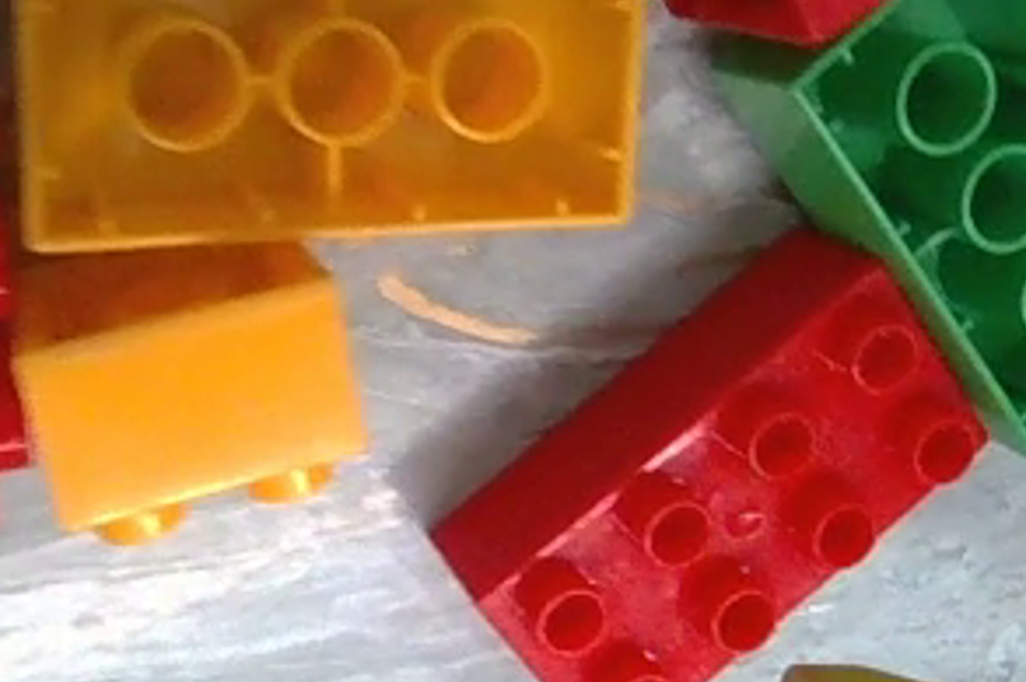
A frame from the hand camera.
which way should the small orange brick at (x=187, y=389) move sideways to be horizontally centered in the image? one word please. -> right
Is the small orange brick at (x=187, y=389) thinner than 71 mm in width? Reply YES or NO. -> YES
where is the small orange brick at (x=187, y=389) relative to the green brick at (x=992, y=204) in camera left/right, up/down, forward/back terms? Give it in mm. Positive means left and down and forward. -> +95, +19, -35
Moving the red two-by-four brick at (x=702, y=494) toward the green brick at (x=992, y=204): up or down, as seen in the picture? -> up
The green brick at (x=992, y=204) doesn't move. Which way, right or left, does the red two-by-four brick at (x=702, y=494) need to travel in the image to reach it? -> right
